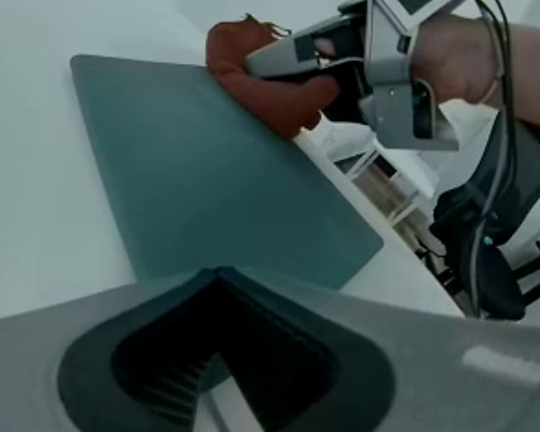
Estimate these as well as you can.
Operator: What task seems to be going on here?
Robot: Someone seems to be using a hand-held gripper to pick up or place a soft-looking reddish-brown item at the edge of a table.
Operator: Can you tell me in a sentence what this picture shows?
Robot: A gripper's-eye view of a white table with a dark green mat on it, where a person's arm with a grey gripping device holds a reddish-brown object near the mat's far edge.
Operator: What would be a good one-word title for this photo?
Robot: Gripping
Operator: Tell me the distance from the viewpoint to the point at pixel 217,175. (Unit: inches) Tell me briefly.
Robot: Somewhere near 6.1 in.
